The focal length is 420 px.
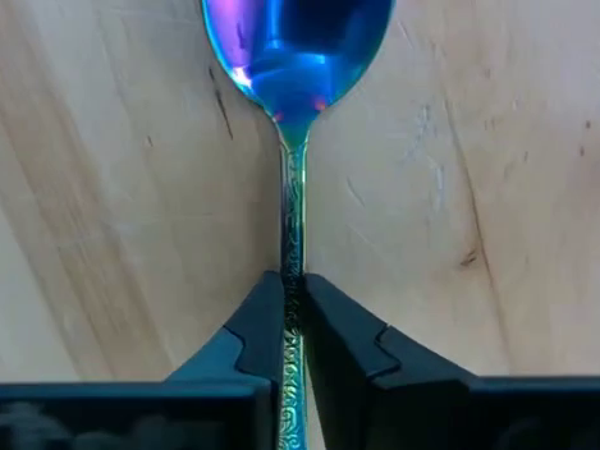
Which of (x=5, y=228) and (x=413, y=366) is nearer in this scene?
(x=413, y=366)

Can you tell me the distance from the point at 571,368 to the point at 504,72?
2.93 inches

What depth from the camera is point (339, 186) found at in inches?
3.77

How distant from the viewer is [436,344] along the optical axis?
0.105 meters

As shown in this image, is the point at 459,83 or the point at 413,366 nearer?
the point at 413,366

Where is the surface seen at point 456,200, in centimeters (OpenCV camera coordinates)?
(3.6, -0.6, 9.9)

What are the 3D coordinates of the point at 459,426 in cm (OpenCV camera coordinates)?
(1.6, 2.0, 4.3)

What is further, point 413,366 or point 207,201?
point 207,201

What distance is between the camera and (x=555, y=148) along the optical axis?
100 millimetres

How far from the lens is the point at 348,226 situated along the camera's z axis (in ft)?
0.320

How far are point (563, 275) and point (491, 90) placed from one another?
4.8 cm

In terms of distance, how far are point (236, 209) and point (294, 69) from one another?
0.032 metres

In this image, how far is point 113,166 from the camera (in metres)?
0.089

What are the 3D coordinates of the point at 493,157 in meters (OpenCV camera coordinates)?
(0.044, -0.015, 0.099)

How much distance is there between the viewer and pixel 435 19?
0.303 ft

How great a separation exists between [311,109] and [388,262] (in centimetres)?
3.9

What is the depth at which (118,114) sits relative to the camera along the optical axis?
0.087m

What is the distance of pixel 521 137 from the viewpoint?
0.099 m

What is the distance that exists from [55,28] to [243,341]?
2.96 inches

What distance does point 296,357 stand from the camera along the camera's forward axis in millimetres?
94

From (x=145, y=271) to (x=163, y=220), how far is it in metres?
0.013
